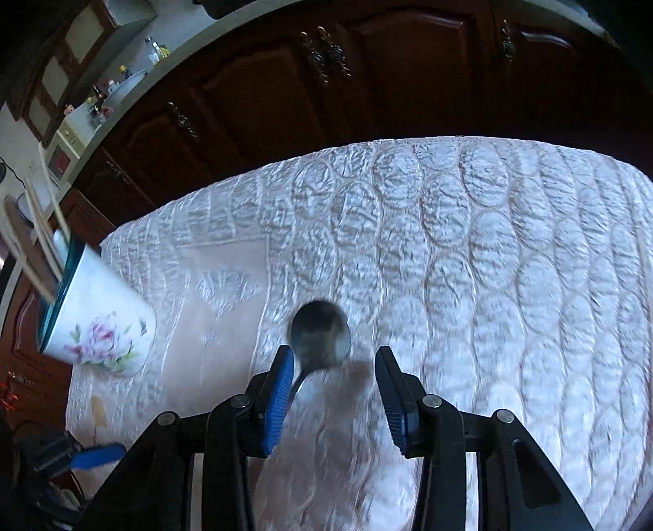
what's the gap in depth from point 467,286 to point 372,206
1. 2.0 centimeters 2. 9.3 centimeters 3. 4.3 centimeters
1
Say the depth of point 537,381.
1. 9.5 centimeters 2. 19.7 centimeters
1
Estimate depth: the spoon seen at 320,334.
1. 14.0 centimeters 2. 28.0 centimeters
1
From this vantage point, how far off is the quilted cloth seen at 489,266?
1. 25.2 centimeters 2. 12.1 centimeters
2
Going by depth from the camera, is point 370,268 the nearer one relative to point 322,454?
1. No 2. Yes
1
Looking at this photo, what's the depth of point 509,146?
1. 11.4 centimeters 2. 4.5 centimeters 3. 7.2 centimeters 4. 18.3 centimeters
1
